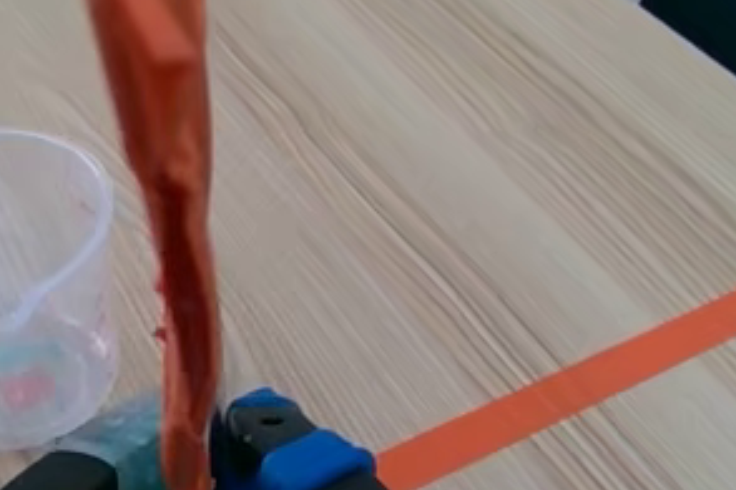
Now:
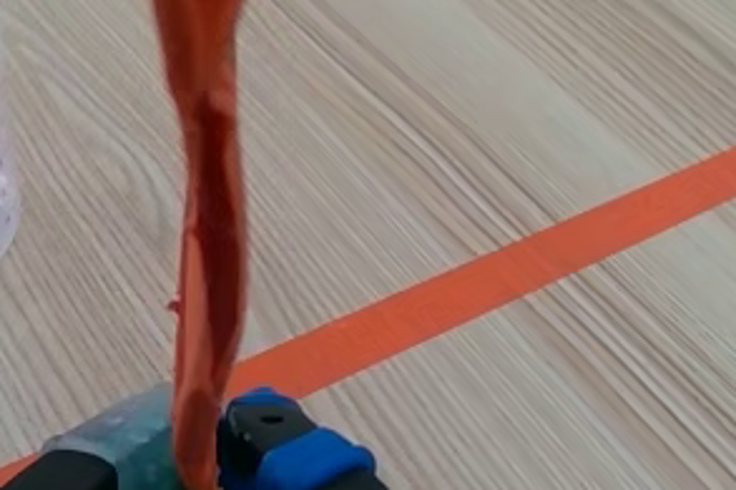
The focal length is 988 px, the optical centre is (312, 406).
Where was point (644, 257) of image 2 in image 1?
[635, 400]
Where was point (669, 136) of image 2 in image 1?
[666, 286]
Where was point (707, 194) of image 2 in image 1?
[694, 341]
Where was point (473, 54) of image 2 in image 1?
[499, 209]
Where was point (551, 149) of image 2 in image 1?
[561, 299]
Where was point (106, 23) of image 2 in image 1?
hidden
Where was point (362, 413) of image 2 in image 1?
out of view
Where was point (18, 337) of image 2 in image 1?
hidden
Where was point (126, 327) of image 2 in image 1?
hidden
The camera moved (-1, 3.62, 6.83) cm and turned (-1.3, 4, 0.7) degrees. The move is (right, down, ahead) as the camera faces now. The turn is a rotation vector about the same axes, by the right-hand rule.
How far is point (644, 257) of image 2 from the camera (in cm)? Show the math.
Match in image 1: (635, 400)
Lens distortion: small
Corrected for the turn = (635, 400) rotated by (1.3, -4, -0.7) degrees = (560, 374)
Parallax in y = 374 - 257 = 117 px
Pixels from centre = 374 - 406 = -32 px
Depth = (focal length * move down - pixels from centre * move ahead) / parallax = (988 * 3.62 - (-32) * 6.83) / 117 = (3576.56 - (-218.56)) / 117 = 3795.12 / 117 = 32.4 cm
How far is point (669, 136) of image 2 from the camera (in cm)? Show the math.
Match in image 1: (666, 286)
Lens distortion: small
Corrected for the turn = (666, 286) rotated by (1.3, -4, -0.7) degrees = (589, 262)
Parallax in y = 262 - 136 = 126 px
Pixels from centre = 262 - 406 = -144 px
Depth = (focal length * move down - pixels from centre * move ahead) / parallax = (988 * 3.62 - (-144) * 6.83) / 126 = (3576.56 - (-983.52)) / 126 = 4560.08 / 126 = 36.2 cm
